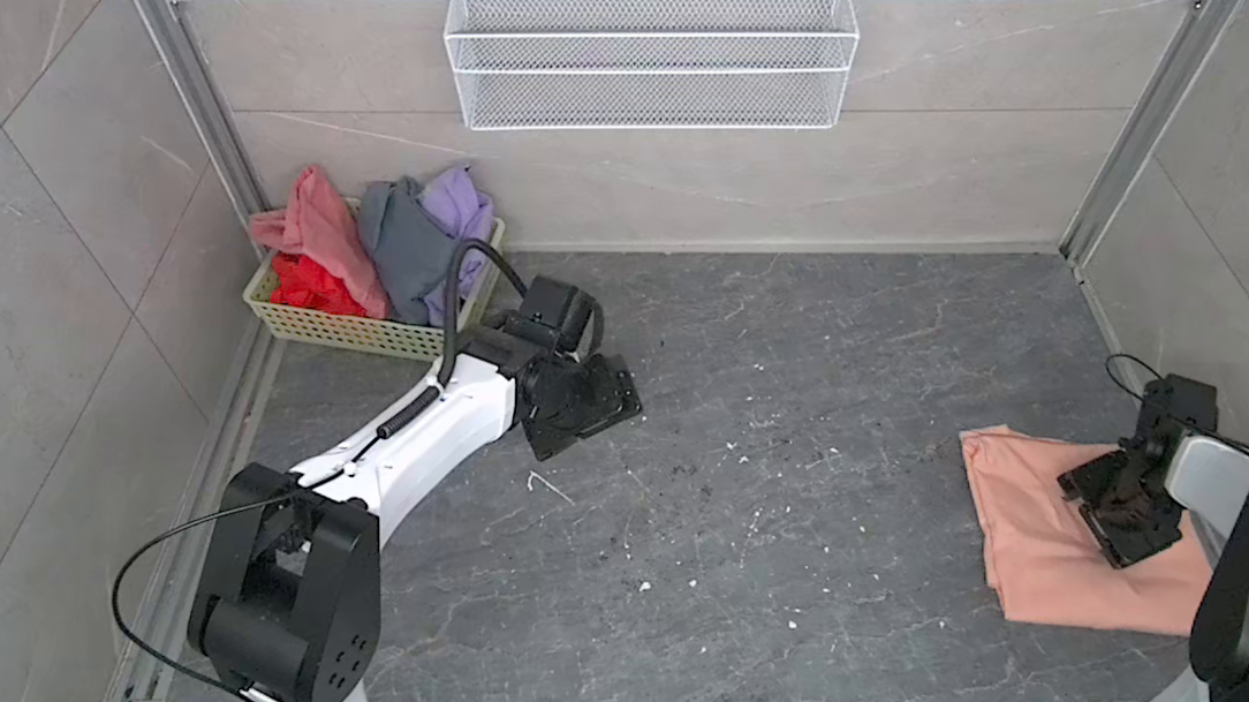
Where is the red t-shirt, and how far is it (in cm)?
(295, 280), 101.1 cm
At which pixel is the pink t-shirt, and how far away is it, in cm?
(313, 224), 106.7 cm
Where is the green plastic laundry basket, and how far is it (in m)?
(372, 333), 1.065 m
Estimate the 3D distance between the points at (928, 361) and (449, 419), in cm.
73.3
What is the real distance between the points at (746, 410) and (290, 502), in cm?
65.4
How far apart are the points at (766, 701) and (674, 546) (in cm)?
18.7
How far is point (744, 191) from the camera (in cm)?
119.3
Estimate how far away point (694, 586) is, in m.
0.911
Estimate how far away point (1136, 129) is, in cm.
108.8
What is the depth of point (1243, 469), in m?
0.597
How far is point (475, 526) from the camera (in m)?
0.961
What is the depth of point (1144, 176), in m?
1.131
